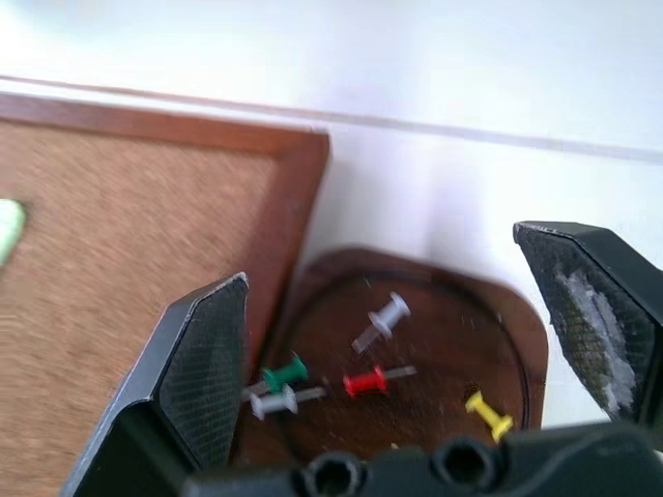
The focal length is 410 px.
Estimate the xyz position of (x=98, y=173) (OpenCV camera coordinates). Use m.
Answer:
(-0.102, -0.033, 0.179)

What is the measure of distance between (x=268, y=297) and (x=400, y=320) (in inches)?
1.94

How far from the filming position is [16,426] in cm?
13.1

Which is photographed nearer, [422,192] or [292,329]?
[292,329]

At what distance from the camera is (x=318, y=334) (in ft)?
0.480

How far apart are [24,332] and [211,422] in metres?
0.113

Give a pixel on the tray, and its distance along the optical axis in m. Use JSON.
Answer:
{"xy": [518, 343], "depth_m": 0.148}

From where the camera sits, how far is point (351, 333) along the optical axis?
5.80 inches

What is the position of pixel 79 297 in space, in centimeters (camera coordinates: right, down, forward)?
(-9.4, 1.9, 15.2)

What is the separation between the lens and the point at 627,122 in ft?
0.679

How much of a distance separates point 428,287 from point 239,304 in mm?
82

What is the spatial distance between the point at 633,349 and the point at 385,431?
0.290 feet

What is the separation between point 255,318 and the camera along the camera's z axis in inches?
5.79

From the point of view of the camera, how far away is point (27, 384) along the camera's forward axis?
0.448 feet

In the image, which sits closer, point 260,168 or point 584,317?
point 584,317

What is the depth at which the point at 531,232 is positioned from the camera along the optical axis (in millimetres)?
92

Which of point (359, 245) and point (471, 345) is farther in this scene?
point (359, 245)

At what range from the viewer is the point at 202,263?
158 mm
